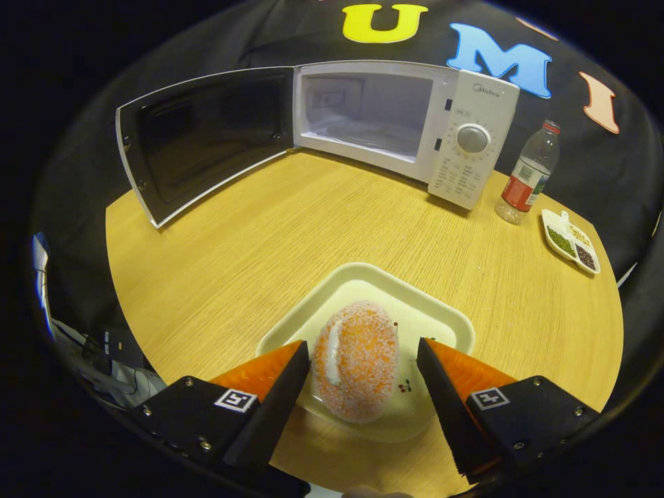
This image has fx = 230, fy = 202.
Prompt: Pick the farther one: the tray @ column 430, row 319 or the point at column 544, row 242.
Response: The point at column 544, row 242

Prompt: Estimate the distance that separates the table @ column 250, row 242 and the tray @ column 430, row 319.
Response: 226 mm

Prompt: Which is nearer to the camera, would you say: the point at column 371, row 402 or the point at column 238, row 238?
Response: The point at column 371, row 402

Prompt: How far from the camera would you say the point at column 288, row 409 is?
Response: 90 mm

Prompt: What's the length of the vector from the point at column 544, row 242 to the point at column 288, row 409?
Response: 457 mm

